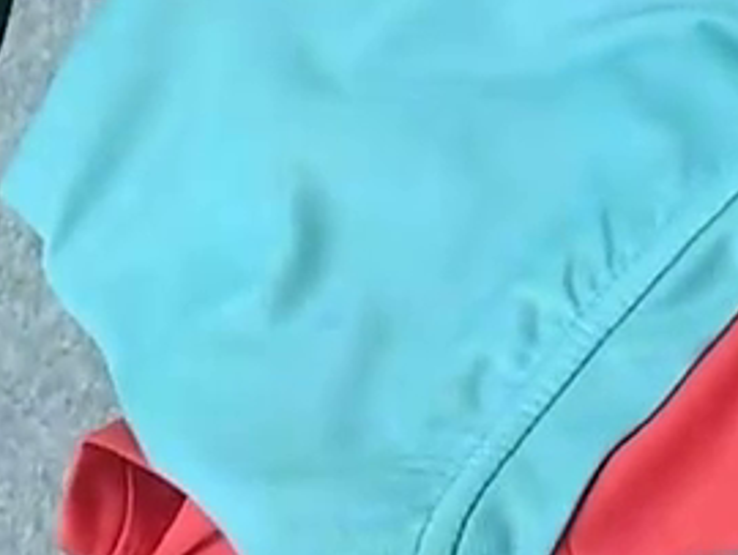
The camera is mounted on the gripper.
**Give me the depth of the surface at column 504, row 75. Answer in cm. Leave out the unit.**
29.2

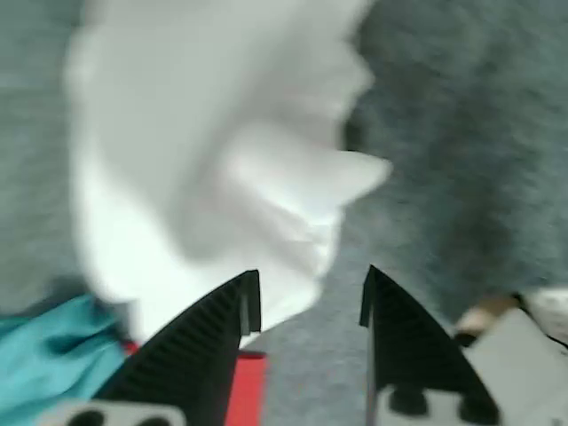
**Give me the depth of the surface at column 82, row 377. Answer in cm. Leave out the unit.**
21.2

